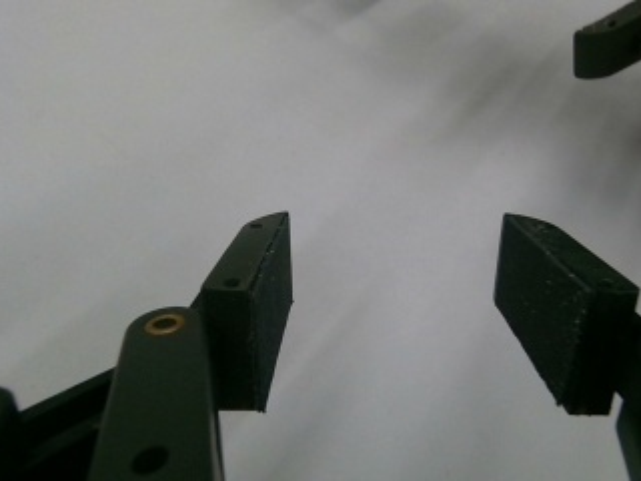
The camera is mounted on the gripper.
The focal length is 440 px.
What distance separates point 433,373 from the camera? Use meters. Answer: I'd estimate 0.163 m.
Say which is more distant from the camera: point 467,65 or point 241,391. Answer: Point 467,65 is deeper.
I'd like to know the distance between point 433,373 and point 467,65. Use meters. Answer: Roughly 0.197 m.
